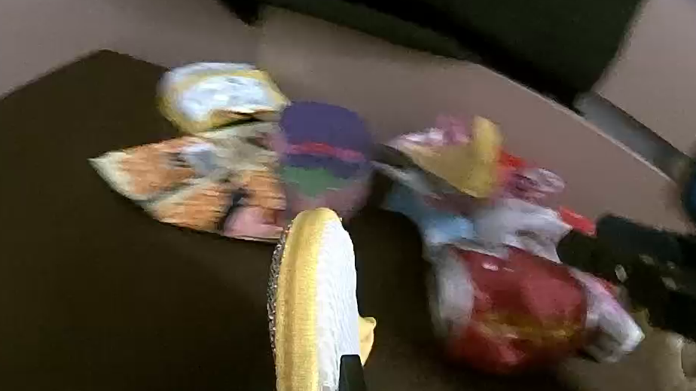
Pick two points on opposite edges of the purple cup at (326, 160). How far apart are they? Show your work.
Actual size ≈ 6.0 cm
Edge pixels: (278, 160), (373, 160)
Size in the image = 373 − 278 = 95 px
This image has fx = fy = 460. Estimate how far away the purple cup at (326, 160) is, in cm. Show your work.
Depth = focal length × actual size ÷ size in the image = 460 × 6.0 ÷ 95 = 29.1 cm
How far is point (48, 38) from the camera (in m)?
0.438
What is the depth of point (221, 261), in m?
0.251
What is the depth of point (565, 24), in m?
0.292
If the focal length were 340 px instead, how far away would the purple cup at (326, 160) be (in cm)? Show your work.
Depth = focal length × actual size ÷ size in the image = 340 × 6.0 ÷ 95 = 21.5 cm
